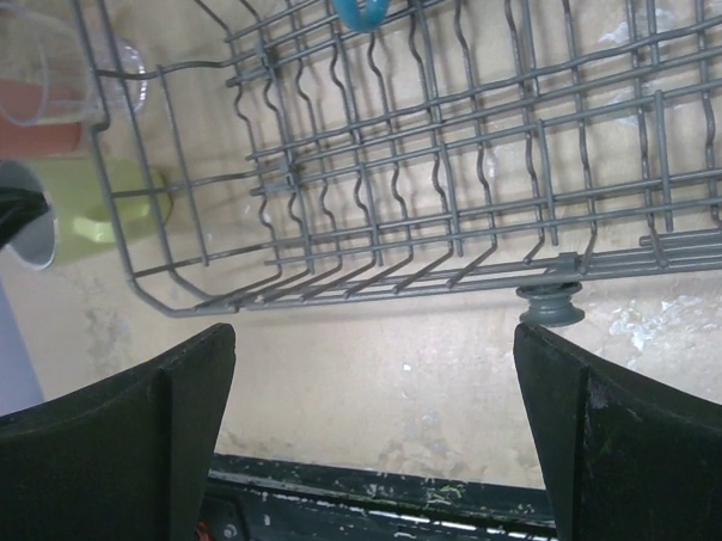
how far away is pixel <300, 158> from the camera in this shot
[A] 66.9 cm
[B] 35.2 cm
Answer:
B
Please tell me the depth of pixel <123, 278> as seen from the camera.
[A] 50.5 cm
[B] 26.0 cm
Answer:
A
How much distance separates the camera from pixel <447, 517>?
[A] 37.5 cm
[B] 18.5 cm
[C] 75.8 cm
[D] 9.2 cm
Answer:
A
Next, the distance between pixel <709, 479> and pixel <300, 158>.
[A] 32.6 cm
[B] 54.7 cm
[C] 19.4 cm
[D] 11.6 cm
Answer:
A
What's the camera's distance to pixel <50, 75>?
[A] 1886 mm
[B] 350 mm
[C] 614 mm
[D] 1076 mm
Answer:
B
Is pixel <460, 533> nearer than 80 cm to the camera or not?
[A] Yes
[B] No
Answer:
A
